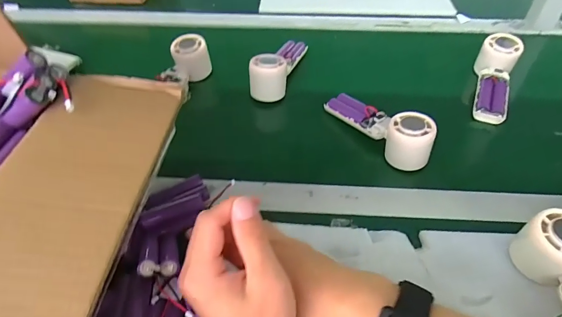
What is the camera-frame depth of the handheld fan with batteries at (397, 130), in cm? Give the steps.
Edges: (323, 107), (436, 136)
True size across the line of sight ≈ 15.8 cm
Size in the image = sqrt((436 - 323)^2 + (136 - 107)^2) = 117 px
Focal length ≈ 360 px
Depth = focal length * true size / size in the image = 360 * 15.8 / 117 = 48.6 cm
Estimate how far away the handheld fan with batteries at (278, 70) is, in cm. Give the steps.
Edges: (290, 40), (259, 101)
True size across the line of sight ≈ 11.1 cm
Size in the image = sqrt((290 - 259)^2 + (101 - 40)^2) = 68 px
Depth = focal length * true size / size in the image = 360 * 11.1 / 68 = 58.8 cm
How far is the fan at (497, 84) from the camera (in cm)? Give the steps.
Edges: (504, 32), (481, 122)
True size across the line of sight ≈ 14.3 cm
Size in the image = sqrt((504 - 481)^2 + (122 - 32)^2) = 93 px
Depth = focal length * true size / size in the image = 360 * 14.3 / 93 = 55.4 cm
